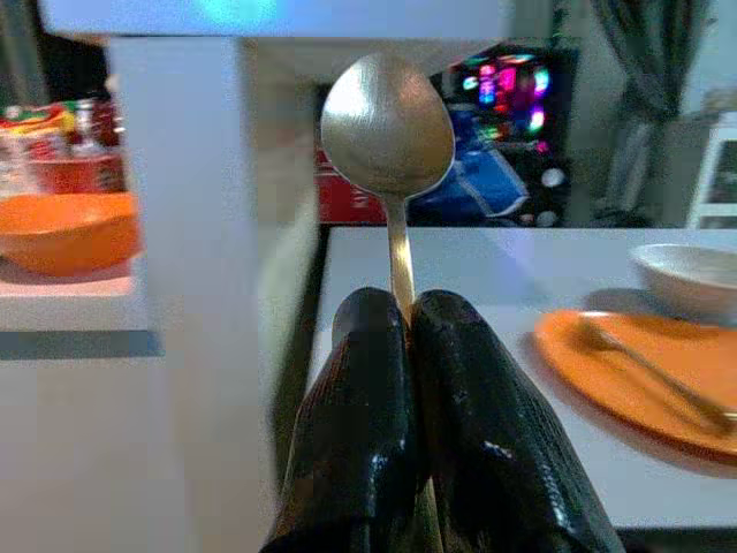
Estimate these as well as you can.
From the viewpoint of this shot, is the point at (448, 130) under 200 mm away? (yes/no)
Yes
Along the viewing direction, how far away is the spoon near (387, 115) in mm?
136 mm
is the point at (256, 207) closer than 200 mm to the camera
(yes/no)
No
